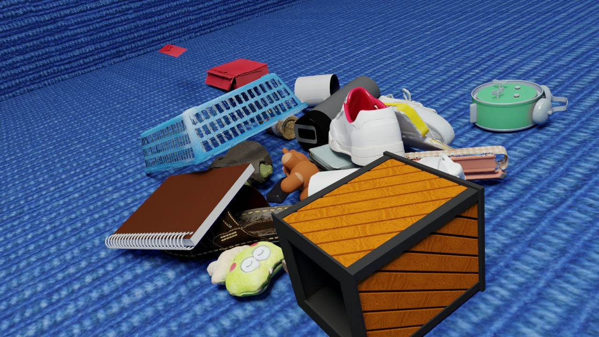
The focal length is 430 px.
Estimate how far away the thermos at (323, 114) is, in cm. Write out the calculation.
Opposite edges: (298, 141), (377, 84)
Real span parallel to the image plane ≈ 21.6 cm
Span in pixels = √((377 - 298)² + (141 - 84)²) = 97 px
Depth = focal length · real span / span in pixels = 430 · 21.6 / 97 = 95.8 cm
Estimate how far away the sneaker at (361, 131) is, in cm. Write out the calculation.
Opposite edges: (361, 86), (361, 166)
Real span parallel to the image plane ≈ 12.9 cm
Span in pixels = 166 - 86 = 80 px
Depth = focal length · real span / span in pixels = 430 · 12.9 / 80 = 69.3 cm
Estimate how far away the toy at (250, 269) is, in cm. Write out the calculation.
Opposite edges: (211, 279), (284, 262)
Real span parallel to the image plane ≈ 10.3 cm
Span in pixels = √((284 - 211)² + (279 - 262)²) = 75 px
Depth = focal length · real span / span in pixels = 430 · 10.3 / 75 = 59.1 cm
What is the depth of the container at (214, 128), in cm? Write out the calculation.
Opposite edges: (144, 170), (294, 93)
Real span parallel to the image plane ≈ 35.0 cm
Span in pixels = √((294 - 144)² + (170 - 93)²) = 169 px
Depth = focal length · real span / span in pixels = 430 · 35.0 / 169 = 89.1 cm
